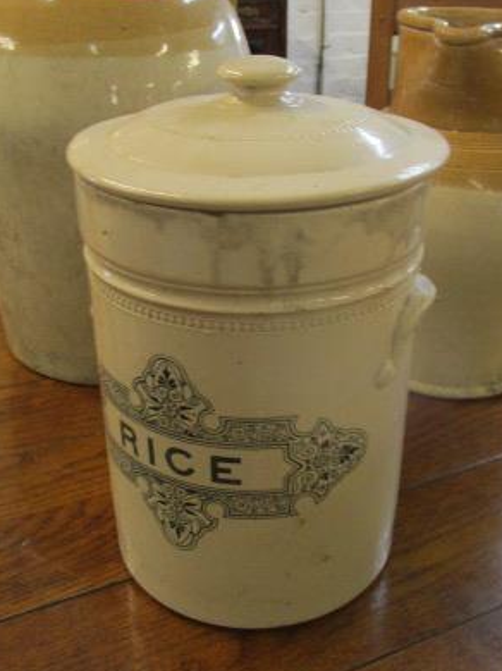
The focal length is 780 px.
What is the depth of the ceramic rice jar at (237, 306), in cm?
34.4
